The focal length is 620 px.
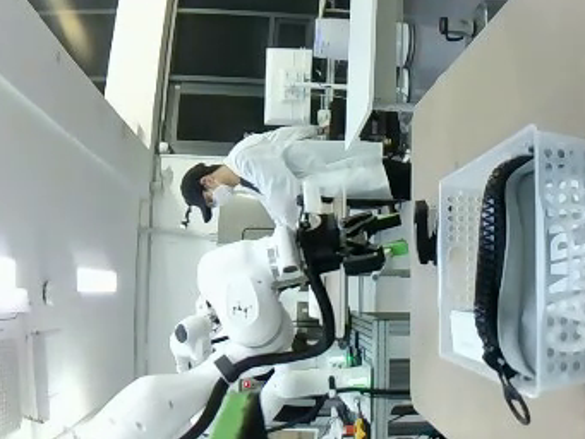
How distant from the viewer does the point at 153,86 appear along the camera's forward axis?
5.845 metres

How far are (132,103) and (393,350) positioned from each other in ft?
13.781

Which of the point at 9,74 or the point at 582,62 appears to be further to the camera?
the point at 9,74

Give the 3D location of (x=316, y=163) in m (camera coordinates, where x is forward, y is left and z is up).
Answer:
(2.442, -0.093, 0.221)

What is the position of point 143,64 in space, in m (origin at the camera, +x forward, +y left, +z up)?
(5.856, 1.501, 1.505)

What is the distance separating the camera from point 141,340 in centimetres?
577.5

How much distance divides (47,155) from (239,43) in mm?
2834

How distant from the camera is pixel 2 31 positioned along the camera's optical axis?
2.984 metres

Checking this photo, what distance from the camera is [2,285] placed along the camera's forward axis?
313.8 centimetres

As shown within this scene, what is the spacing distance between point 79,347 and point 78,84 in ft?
6.009

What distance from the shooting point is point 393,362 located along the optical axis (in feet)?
8.198

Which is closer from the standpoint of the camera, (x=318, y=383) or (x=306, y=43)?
(x=318, y=383)

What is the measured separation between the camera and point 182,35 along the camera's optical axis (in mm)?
6027

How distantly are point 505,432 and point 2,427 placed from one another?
3.078 m

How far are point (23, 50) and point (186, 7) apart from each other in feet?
10.027

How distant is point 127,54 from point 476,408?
5741 mm

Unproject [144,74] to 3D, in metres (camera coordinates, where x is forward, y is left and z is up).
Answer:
(5.852, 1.475, 1.400)

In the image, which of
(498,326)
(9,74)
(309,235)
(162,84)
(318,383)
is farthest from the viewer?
(162,84)

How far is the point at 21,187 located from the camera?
3374 millimetres

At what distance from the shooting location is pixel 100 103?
15.117ft

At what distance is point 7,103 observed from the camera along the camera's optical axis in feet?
10.297

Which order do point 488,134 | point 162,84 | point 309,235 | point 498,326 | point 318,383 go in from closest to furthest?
point 498,326 < point 488,134 < point 309,235 < point 318,383 < point 162,84

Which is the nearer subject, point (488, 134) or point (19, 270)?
point (488, 134)
